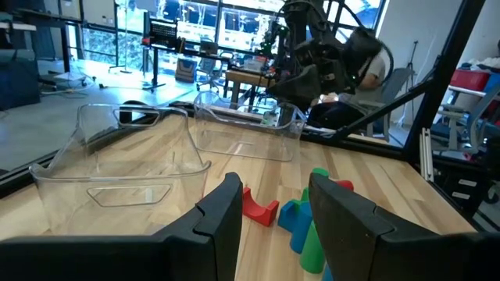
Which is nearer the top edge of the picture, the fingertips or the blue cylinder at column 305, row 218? the fingertips
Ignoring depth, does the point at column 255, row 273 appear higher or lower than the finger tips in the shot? lower
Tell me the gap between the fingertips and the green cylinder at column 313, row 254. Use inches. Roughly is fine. 9 inches
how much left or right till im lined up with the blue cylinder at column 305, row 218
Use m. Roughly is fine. 0.06 meters to the right
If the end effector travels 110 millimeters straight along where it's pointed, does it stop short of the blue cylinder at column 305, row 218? yes
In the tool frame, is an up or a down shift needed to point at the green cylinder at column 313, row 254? down
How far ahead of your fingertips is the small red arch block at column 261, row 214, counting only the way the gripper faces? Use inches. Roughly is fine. 8 inches
